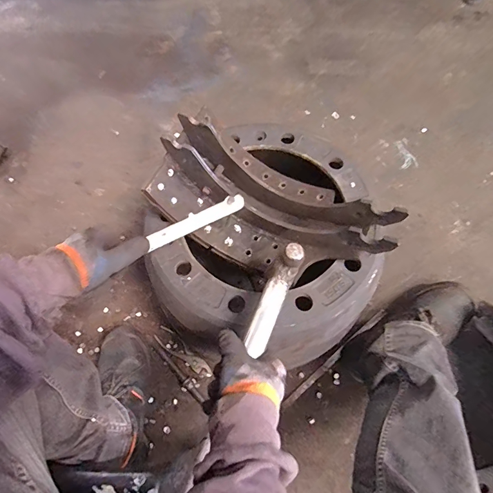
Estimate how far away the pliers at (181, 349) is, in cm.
75.5
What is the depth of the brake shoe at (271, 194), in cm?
58.8
